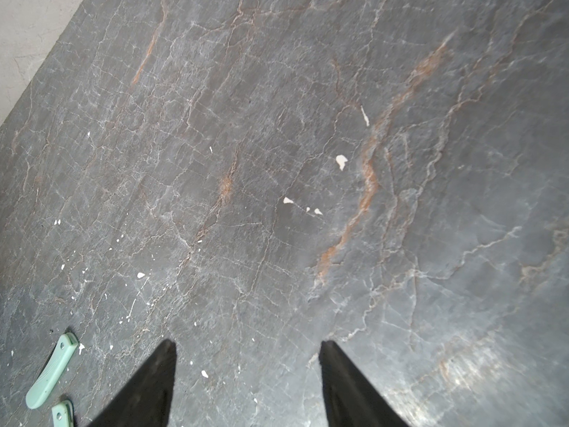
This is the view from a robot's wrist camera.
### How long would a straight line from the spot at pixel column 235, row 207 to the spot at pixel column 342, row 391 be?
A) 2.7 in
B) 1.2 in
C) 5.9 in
C)

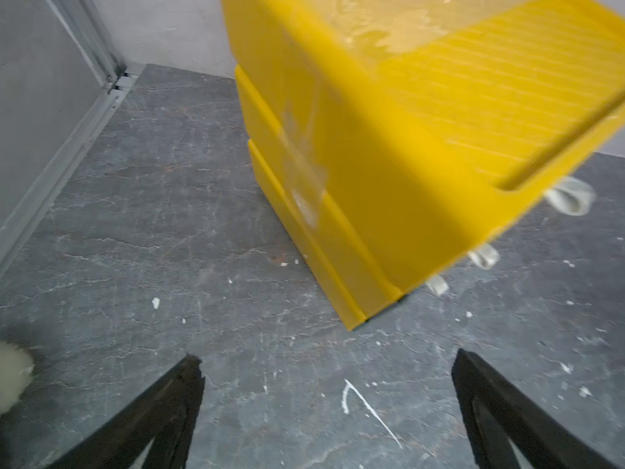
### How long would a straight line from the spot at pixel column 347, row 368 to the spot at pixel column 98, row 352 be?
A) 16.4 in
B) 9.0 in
B)

